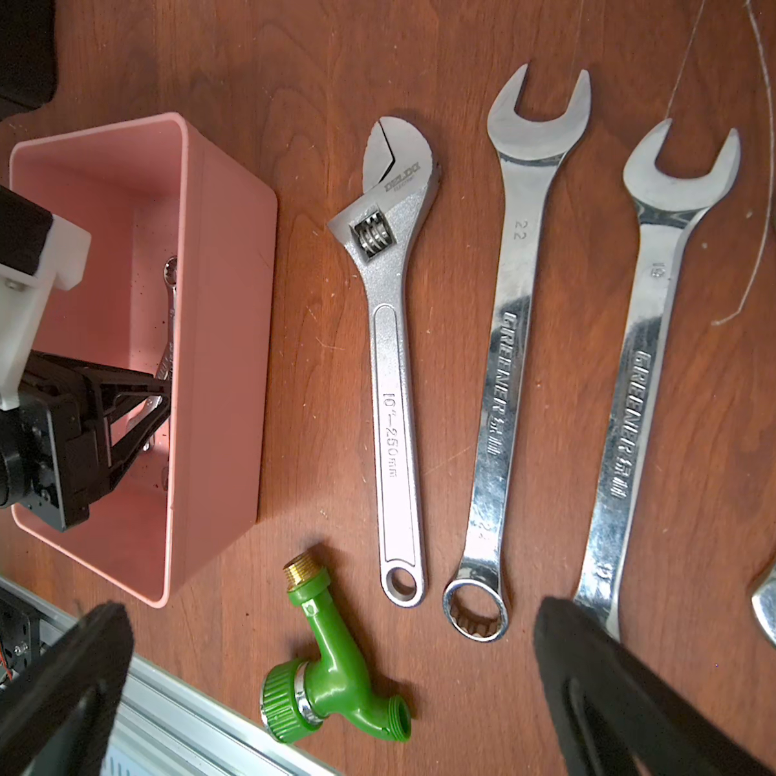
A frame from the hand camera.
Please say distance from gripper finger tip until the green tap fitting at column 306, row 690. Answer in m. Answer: 0.198m
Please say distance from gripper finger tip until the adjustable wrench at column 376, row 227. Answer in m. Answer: 0.184m
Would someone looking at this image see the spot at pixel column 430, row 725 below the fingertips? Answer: yes
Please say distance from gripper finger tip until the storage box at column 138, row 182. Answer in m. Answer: 0.295m
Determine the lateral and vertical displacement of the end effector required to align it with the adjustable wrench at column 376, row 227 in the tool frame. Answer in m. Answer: 0.017m right, then 0.054m up
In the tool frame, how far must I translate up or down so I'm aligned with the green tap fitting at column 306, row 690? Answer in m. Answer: 0.175m down
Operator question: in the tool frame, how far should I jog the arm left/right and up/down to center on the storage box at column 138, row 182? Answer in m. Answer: 0.137m left, then 0.070m up
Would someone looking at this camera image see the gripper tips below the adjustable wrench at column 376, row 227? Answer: yes
